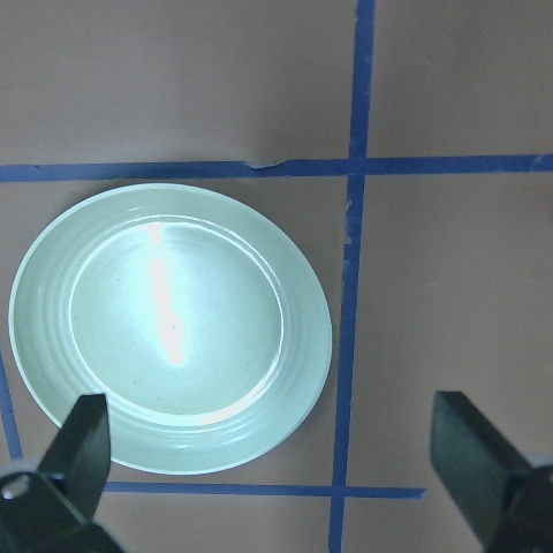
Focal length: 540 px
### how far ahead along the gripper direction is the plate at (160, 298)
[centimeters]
18.0cm

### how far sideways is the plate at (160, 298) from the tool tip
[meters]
0.059m left

